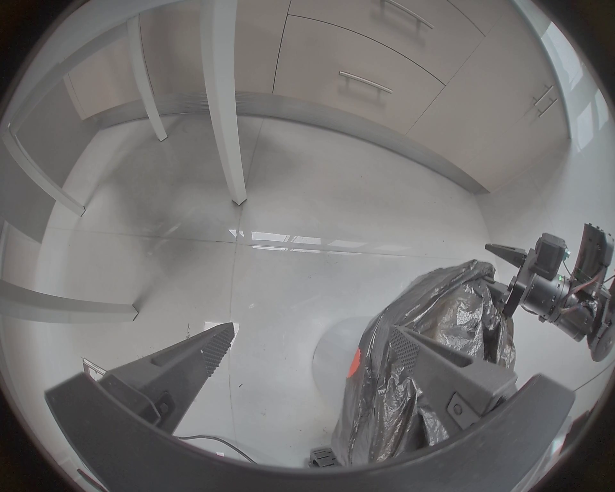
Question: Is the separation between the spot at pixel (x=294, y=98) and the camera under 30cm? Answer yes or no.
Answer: no

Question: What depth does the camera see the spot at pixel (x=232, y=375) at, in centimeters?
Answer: 24cm

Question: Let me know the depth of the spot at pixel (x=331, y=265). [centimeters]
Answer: 36cm

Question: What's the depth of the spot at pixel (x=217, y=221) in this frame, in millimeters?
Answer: 324mm

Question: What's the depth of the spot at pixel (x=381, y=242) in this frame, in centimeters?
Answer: 41cm

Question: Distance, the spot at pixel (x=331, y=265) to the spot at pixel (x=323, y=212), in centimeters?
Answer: 13cm

